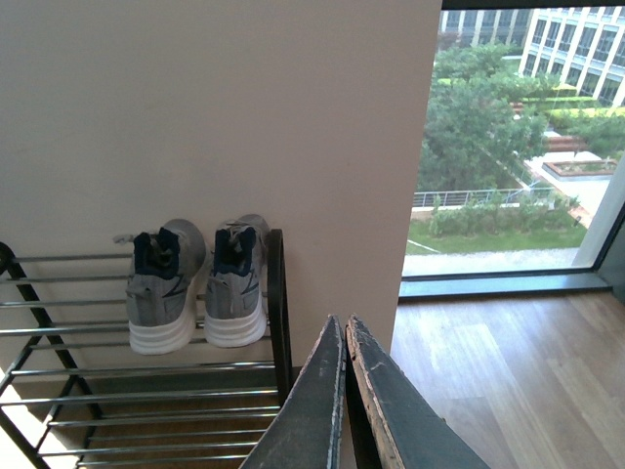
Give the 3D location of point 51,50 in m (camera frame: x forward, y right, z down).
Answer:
(0.514, -0.349, -0.252)

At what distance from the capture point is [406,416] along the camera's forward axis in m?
0.065

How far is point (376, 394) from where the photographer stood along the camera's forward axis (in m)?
0.071

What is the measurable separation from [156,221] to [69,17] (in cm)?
30.8

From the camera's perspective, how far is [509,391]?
1.084m

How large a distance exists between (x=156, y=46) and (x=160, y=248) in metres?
0.272

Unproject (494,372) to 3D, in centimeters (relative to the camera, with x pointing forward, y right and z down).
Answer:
(114.4, 53.9, 39.5)

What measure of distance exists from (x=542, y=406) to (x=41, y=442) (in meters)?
1.191

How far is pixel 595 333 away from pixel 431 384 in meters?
0.640

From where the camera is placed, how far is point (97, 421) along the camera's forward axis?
842 millimetres

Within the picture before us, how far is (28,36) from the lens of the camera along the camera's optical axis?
0.504m

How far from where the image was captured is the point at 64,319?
0.778 metres

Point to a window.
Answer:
(507,147)

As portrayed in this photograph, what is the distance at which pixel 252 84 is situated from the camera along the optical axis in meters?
0.550

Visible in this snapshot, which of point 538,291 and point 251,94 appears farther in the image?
point 538,291

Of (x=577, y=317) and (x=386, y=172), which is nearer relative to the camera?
(x=386, y=172)

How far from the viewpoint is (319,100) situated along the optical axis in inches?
22.25
